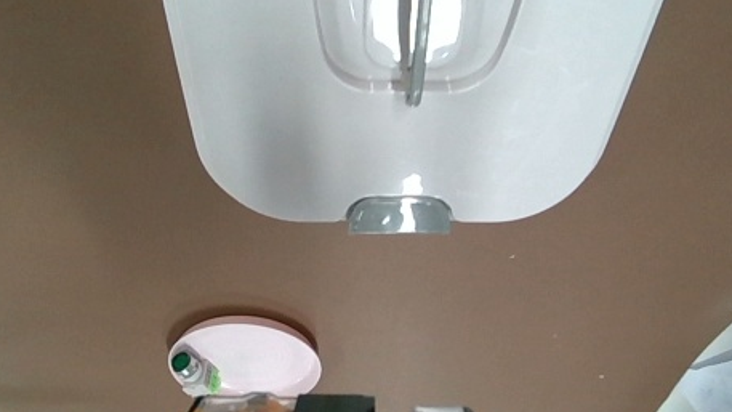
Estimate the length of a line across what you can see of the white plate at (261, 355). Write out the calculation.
Physical size ≈ 17.7 cm
Opposite edges: (168, 353), (317, 357)
Size in pixels = √((317 − 168)² + (357 − 353)²) = 149 px
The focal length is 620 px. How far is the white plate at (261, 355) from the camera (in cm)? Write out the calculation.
Depth = focal length × physical size ÷ size in pixels = 620 × 17.7 ÷ 149 = 73.7 cm
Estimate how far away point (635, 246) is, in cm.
64.9
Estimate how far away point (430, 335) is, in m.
0.753
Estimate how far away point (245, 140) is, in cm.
34.4
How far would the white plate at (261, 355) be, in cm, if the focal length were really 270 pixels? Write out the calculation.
Depth = focal length × physical size ÷ size in pixels = 270 × 17.7 ÷ 149 = 32.1 cm
